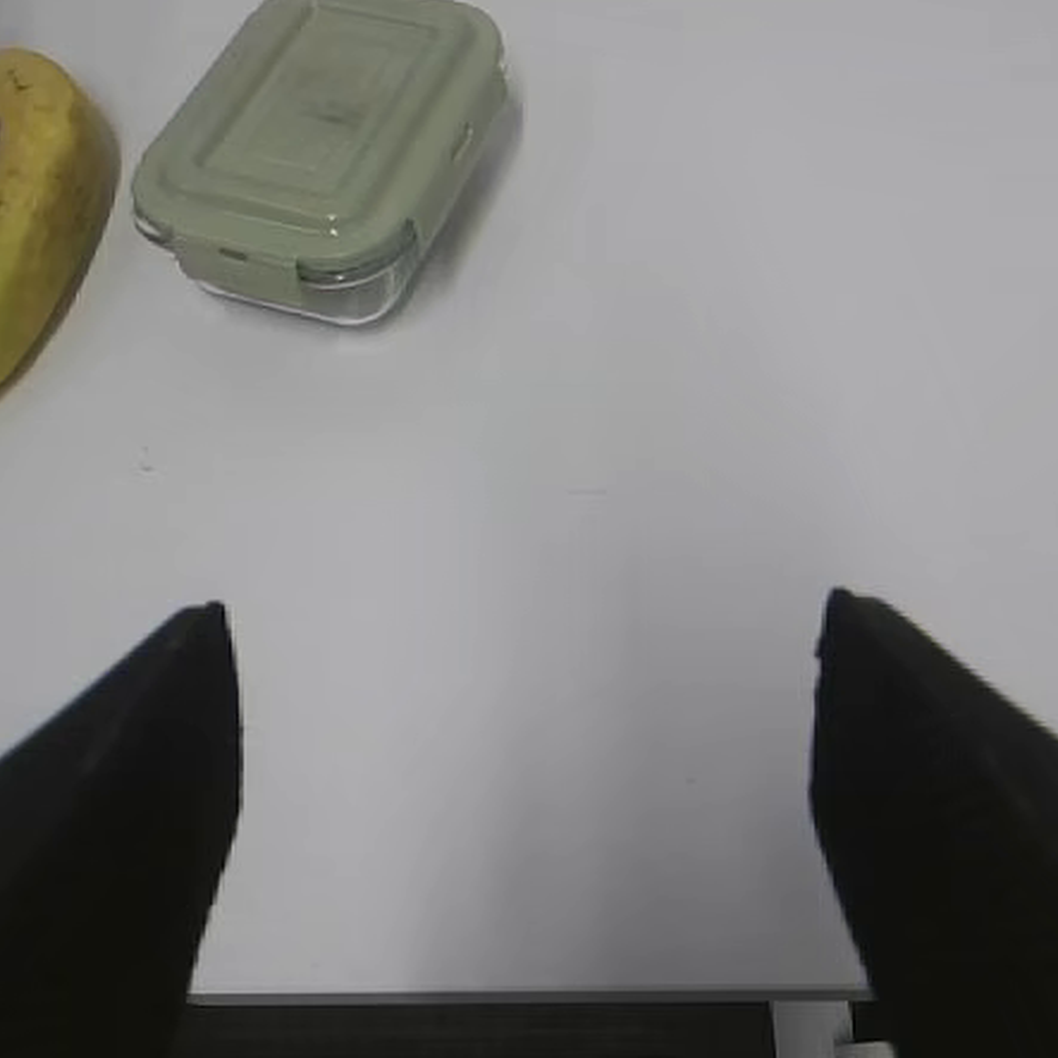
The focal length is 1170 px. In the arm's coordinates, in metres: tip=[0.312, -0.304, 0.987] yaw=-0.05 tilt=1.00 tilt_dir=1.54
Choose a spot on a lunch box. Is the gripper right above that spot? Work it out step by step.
Lunch box: at (321, 146)
Where the gripper would land: (535, 1001)
Offset right in the image ≈ -0.068 m
Offset up in the image ≈ 0.261 m
Image right, in the arm's axes = (cos(yaw), sin(yaw)) = (cos(-0.05), sin(-0.05)) = (0.999, -0.050)
Image up, in the arm's axes = (-sin(yaw), cos(yaw)) = (0.050, 0.999)
Move = offset right × image right + offset up × image up = -0.068 × (0.999, -0.050) + 0.261 × (0.050, 0.999) = (-0.055, 0.264) m
New position = tip + move = (0.312, -0.304) + (-0.055, 0.264) = (0.257, -0.040) m
Distance to move = √((-0.055)² + 0.264²) = 0.270 m
Lined up (within 0.02 m)? 0.270 ≥ 0.02, so no
